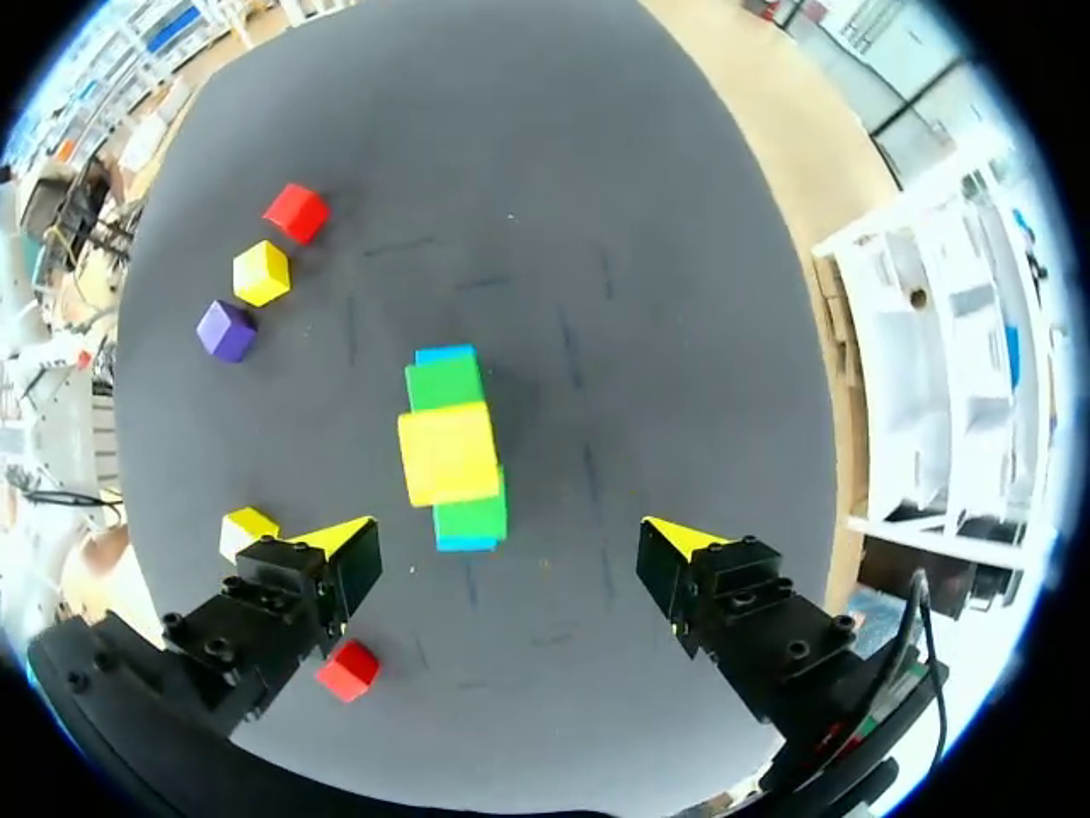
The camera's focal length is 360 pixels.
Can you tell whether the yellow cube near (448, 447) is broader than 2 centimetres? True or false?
true

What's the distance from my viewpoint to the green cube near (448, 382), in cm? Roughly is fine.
about 15 centimetres

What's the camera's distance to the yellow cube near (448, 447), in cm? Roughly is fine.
about 12 centimetres

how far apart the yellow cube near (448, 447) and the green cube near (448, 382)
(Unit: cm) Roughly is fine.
about 4 centimetres

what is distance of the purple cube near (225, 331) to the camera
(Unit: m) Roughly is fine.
about 0.17 metres

